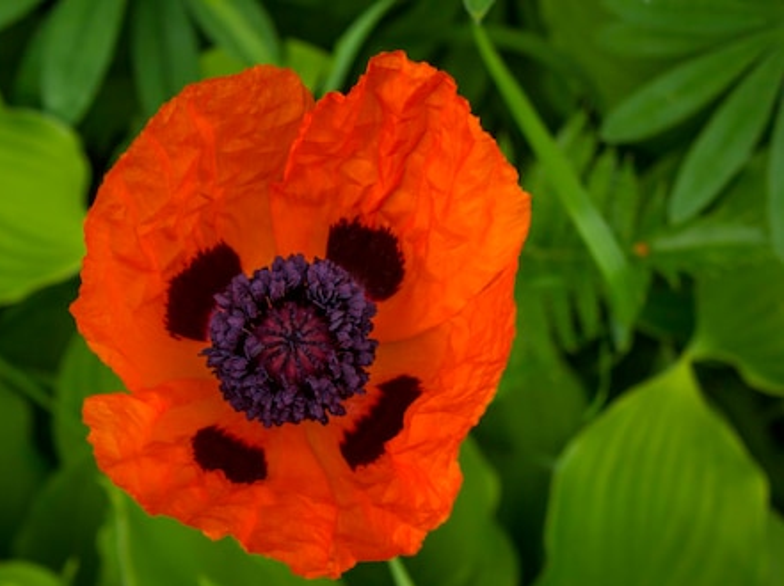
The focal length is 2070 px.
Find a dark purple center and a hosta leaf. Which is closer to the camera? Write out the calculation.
Dark purple center: pixel (292, 341), depth ≈ 49.1 cm
Hosta leaf: pixel (660, 533), depth ≈ 58.6 cm
Comparison: 49.1 < 58.6
Closer to the camera: dark purple center
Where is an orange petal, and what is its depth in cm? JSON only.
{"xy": [184, 213], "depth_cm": 47.3}
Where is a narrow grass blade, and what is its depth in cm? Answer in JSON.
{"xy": [571, 194], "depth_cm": 52.3}
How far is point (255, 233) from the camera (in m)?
0.494
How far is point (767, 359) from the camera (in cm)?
59.9
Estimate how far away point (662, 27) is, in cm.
55.6
